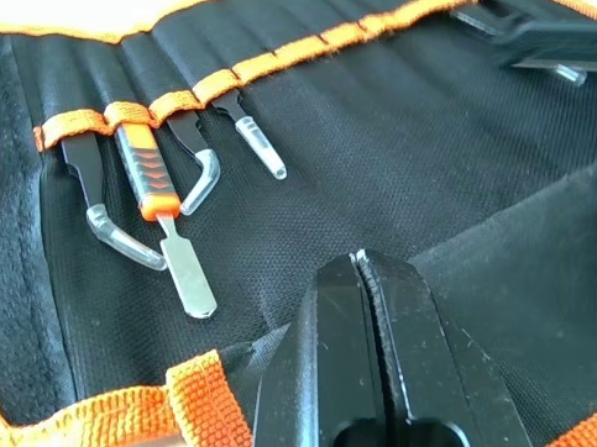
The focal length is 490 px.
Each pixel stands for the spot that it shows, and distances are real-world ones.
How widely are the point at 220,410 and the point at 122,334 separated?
1.11 inches

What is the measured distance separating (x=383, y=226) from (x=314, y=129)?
0.04 metres

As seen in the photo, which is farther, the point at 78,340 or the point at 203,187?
the point at 203,187

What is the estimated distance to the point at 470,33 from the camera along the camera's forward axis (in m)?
0.17

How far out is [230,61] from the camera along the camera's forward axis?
0.17m

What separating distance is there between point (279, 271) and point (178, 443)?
1.61 inches

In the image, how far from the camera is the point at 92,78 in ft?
0.54

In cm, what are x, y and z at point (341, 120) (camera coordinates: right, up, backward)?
(1.3, 3.1, -14.4)

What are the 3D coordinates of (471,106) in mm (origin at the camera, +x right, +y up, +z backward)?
(52, 35, -145)

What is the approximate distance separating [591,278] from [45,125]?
5.88 inches

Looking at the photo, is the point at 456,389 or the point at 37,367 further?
the point at 37,367

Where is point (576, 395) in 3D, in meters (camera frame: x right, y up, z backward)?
(0.051, -0.032, -0.087)

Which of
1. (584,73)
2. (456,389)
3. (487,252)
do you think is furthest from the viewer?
(584,73)

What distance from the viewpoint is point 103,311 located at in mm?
104

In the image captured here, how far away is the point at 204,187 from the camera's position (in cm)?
13.0

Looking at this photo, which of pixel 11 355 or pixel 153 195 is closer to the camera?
pixel 11 355

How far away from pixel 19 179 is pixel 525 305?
13.0 centimetres

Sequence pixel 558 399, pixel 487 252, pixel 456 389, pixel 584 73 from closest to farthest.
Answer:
pixel 456 389, pixel 558 399, pixel 487 252, pixel 584 73

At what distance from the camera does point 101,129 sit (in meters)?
0.14

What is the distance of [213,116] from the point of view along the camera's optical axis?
0.498ft

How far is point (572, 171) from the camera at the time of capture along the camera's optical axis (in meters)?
0.12

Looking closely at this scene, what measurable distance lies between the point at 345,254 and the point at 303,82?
78mm

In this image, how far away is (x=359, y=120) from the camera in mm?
144
